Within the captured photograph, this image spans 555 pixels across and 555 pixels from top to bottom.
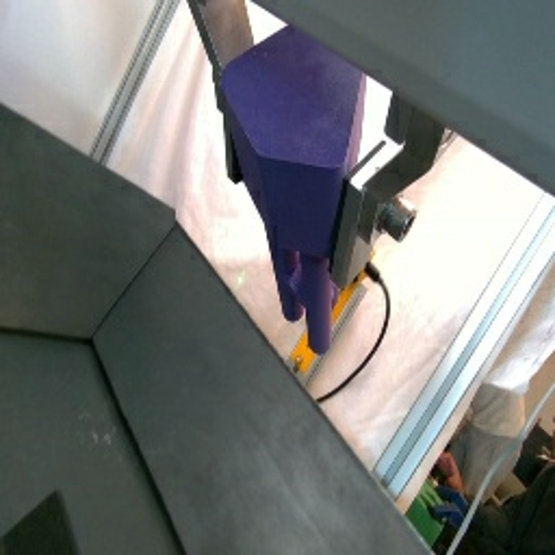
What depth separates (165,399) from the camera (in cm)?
44.2

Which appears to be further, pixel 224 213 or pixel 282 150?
pixel 224 213

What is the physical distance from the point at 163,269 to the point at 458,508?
79.5 cm

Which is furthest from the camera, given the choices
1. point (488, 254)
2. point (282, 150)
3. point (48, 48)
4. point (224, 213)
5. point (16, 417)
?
point (48, 48)

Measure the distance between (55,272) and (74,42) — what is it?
0.653 m

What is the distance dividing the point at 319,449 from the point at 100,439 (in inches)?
10.23

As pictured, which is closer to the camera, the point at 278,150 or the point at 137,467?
the point at 278,150

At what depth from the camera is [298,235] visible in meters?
0.138

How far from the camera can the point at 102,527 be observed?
1.055 feet

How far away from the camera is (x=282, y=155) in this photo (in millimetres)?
117

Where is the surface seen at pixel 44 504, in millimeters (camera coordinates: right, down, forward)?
(-182, 135, 270)

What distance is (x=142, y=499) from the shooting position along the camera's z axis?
1.220 ft

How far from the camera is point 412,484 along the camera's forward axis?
445 mm

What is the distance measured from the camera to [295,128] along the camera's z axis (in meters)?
0.119

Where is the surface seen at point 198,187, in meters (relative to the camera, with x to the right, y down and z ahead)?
(-0.161, -0.153, 0.753)

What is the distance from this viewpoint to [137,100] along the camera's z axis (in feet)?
3.055

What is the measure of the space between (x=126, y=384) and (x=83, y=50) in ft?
2.526

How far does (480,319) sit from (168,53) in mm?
873

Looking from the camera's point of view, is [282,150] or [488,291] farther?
[488,291]

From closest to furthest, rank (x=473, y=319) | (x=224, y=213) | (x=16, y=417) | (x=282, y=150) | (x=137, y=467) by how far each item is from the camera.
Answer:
(x=282, y=150)
(x=16, y=417)
(x=137, y=467)
(x=473, y=319)
(x=224, y=213)

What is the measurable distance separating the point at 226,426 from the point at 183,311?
163 millimetres

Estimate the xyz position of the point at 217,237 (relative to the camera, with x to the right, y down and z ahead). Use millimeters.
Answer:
(-109, -65, 699)

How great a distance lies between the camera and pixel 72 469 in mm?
342
